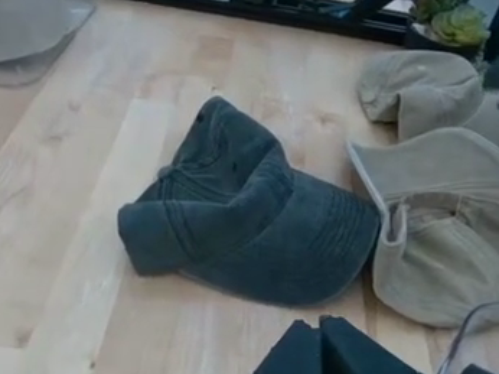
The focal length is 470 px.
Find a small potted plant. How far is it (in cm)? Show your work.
Location: (446, 28)
Edge pixels: (410, 21), (485, 21)
Apparent span = 485 - 410 = 75 px
Actual span ≈ 9.3 cm
Depth = focal length * actual span / apparent span = 470 * 9.3 / 75 = 58.3 cm
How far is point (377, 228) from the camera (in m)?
0.366
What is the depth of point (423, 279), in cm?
37.7
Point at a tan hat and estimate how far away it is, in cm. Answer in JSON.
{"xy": [478, 241], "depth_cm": 39.1}
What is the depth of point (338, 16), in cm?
66.3
